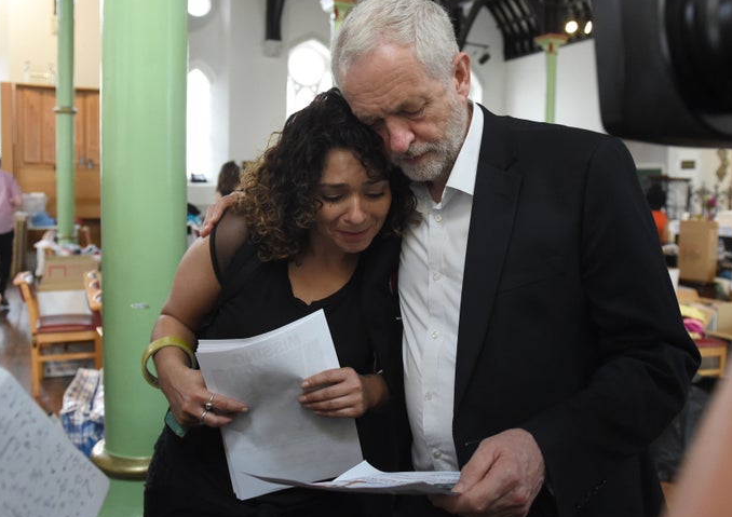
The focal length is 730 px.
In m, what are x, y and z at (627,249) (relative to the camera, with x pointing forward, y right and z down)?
(1.29, 0.46, -0.02)

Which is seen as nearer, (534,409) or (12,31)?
(534,409)

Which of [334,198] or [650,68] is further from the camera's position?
[334,198]

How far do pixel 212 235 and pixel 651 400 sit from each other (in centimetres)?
100

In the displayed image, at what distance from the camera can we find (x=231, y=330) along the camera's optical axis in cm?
165

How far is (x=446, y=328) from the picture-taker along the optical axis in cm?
149

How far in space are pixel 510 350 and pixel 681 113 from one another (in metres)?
0.86

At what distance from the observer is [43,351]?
663 cm

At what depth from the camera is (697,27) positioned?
557 millimetres

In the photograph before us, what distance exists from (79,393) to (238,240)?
102 inches

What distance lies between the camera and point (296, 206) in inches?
63.2

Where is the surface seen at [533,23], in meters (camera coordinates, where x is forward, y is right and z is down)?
(18.23, 4.21, -5.91)

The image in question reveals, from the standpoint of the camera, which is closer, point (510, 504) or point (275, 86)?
point (510, 504)

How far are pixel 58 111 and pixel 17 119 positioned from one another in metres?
4.36

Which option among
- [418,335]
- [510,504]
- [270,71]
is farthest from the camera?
[270,71]

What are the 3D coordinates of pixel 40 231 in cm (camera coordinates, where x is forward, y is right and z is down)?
(1220, -546, -45)

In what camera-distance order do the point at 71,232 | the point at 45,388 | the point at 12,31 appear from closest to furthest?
the point at 45,388
the point at 71,232
the point at 12,31

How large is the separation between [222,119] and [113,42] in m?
12.9

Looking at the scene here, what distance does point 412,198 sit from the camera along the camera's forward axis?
1.62 m

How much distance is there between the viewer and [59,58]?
885 centimetres

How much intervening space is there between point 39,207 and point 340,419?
11.8 metres

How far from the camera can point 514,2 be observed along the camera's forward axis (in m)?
18.4

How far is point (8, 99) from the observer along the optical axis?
40.4 ft
